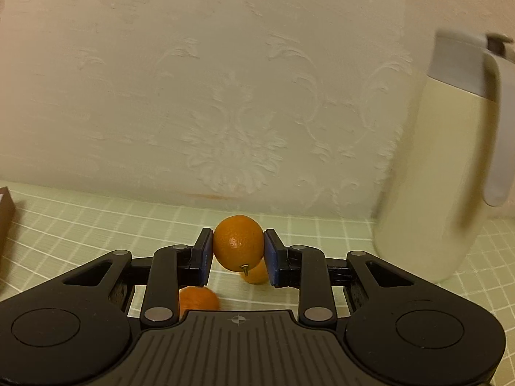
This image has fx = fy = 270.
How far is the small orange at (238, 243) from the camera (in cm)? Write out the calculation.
True size ≈ 2.9 cm
Edges: (238, 215), (238, 271)
Apparent size = 271 - 215 = 56 px
Depth = focal length × true size / apparent size = 270 × 2.9 / 56 = 14.0 cm
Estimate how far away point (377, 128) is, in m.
0.317
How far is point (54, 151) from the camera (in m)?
0.403
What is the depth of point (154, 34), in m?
0.298
